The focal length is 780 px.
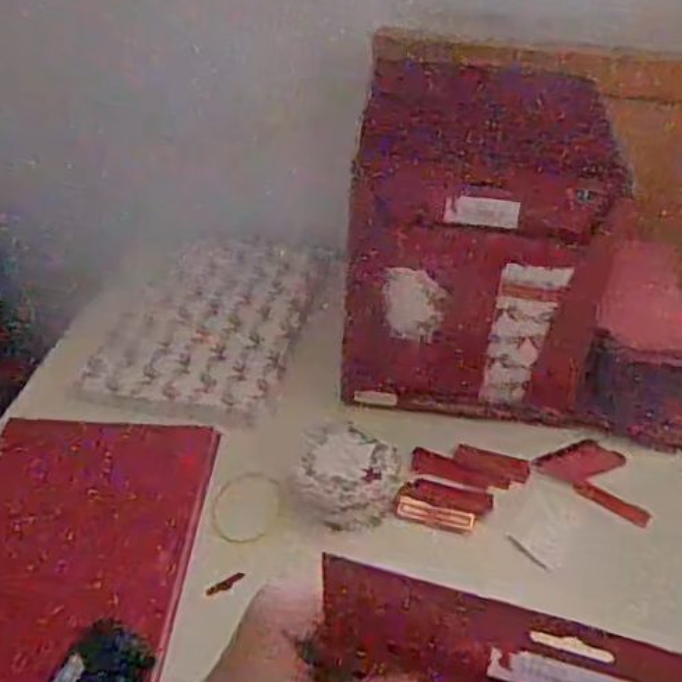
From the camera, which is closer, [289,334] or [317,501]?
[317,501]

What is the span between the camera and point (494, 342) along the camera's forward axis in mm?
666

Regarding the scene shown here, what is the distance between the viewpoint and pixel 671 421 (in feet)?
2.22

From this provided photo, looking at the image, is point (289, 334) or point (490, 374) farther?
point (289, 334)

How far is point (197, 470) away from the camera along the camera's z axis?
0.64 m

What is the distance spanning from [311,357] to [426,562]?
0.754ft

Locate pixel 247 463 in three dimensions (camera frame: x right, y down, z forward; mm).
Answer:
(-76, 99, 654)

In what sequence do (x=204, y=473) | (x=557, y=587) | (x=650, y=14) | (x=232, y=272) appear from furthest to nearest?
(x=232, y=272) → (x=650, y=14) → (x=204, y=473) → (x=557, y=587)

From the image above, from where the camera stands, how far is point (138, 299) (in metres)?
0.76

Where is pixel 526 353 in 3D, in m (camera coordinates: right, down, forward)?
(0.162, 0.010, 0.672)

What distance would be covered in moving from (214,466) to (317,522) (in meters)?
0.11

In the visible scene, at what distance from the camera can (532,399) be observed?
0.68m

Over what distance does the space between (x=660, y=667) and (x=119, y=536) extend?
1.307ft

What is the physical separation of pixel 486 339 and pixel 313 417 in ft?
0.54

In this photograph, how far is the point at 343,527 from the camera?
589 millimetres

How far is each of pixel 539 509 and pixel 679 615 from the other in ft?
0.40

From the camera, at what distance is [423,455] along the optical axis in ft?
2.14

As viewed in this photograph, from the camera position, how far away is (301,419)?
27.18 inches

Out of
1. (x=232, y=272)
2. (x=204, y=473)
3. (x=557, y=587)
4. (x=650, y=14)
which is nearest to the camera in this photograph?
(x=557, y=587)

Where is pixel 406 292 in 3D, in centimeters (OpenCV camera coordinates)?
(5.7, -4.3, 66.4)

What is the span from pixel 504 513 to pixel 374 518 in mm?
103

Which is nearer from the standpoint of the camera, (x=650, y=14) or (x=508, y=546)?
(x=508, y=546)

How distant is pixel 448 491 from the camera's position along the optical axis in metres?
0.63
